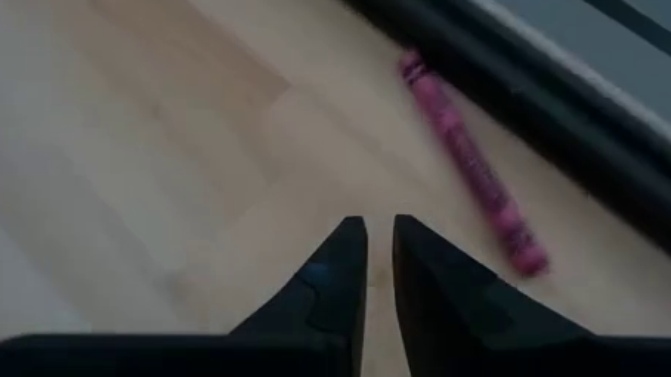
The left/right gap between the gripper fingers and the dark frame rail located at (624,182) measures 78 mm right.
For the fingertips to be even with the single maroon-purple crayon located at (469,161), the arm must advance 49 mm.
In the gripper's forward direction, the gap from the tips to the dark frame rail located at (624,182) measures 38 mm.
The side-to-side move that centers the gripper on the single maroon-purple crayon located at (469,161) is 33 mm right.
